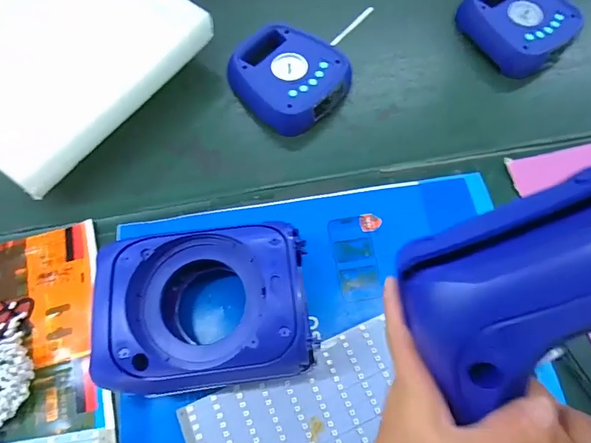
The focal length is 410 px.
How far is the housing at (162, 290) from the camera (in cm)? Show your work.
Edge pixels: (92, 309), (306, 309)
Real span ≈ 24.7 cm
Span in the image = 306 - 92 = 214 px
Depth = focal length × real span / span in the image = 410 × 24.7 / 214 = 47.3 cm
